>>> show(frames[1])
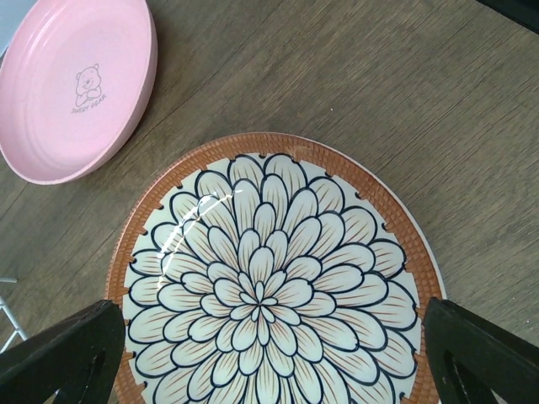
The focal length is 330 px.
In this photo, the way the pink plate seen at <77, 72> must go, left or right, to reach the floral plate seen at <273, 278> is right.
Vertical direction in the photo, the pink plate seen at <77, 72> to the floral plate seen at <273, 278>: down.
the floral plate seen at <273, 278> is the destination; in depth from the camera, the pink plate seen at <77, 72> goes closer
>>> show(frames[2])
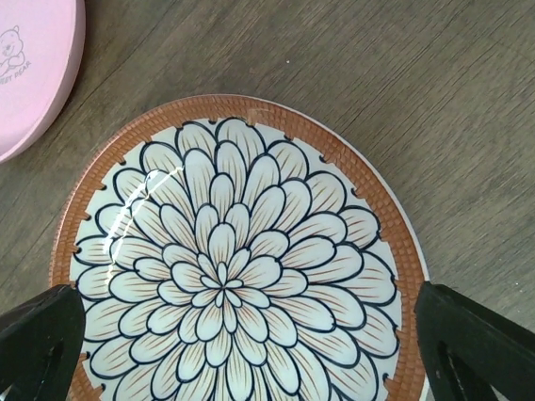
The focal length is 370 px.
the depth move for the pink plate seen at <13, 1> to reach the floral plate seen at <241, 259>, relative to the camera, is closer
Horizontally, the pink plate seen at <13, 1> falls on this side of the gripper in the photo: left
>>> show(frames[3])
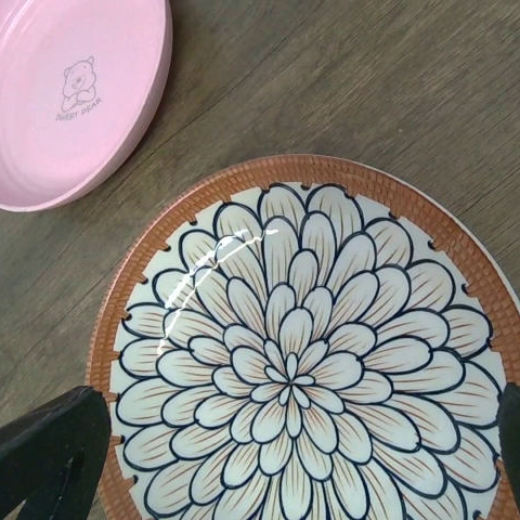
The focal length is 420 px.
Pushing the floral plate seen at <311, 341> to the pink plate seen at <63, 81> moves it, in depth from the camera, farther
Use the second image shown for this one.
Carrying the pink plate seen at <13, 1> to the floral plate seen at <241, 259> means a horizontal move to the right in the frame.
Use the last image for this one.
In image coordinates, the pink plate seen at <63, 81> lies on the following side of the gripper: left.
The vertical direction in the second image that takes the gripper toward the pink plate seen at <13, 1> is up.
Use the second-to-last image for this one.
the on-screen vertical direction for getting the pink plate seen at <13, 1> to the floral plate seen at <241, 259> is down
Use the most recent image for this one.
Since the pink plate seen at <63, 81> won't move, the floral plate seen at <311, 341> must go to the left in the image to meet it.
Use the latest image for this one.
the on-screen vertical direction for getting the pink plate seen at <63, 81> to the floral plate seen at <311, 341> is down
